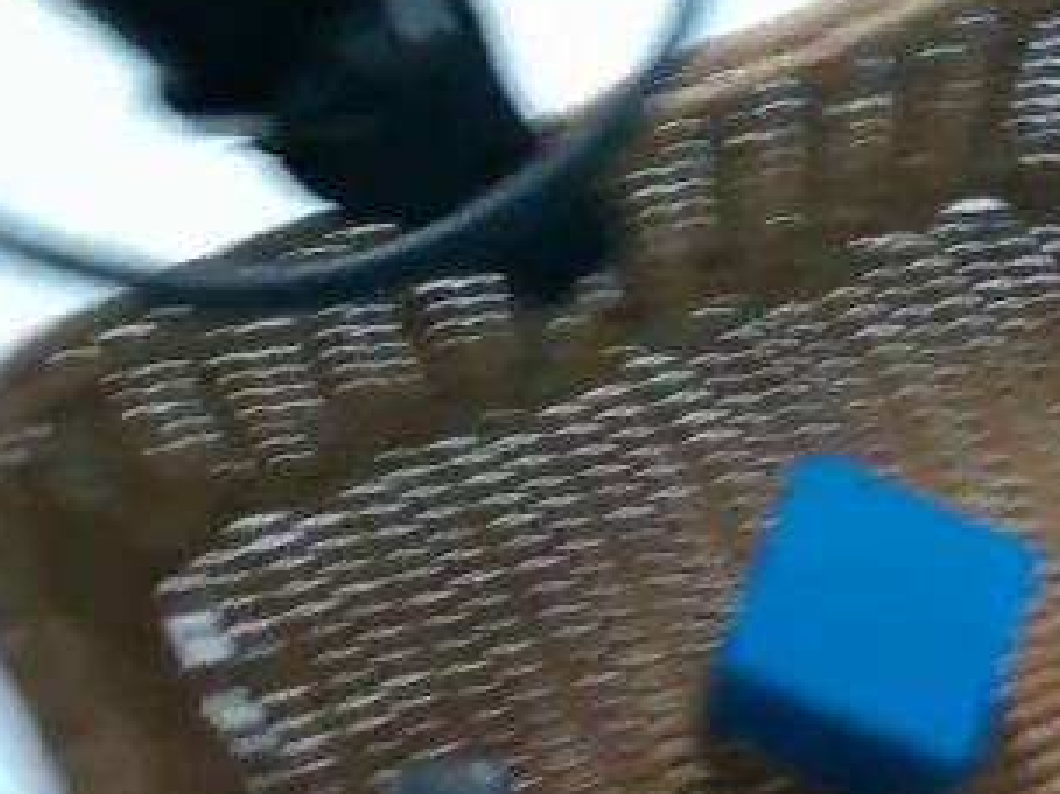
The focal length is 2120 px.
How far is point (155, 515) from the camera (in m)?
0.516
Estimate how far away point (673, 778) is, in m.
0.518
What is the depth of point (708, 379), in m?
0.577
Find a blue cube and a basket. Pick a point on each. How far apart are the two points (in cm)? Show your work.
Blue cube: at (883, 603), depth ≈ 47.0 cm
Basket: at (984, 225), depth ≈ 59.8 cm
Gap in the image plane ≈ 10.2 cm
Depth gap = 59.8 - 47.0 = 12.8 cm
Straight-line distance = sqrt(gap in the image plane^2 + depth gap^2) = sqrt(10.2^2 + 12.8^2) = 16.4 cm
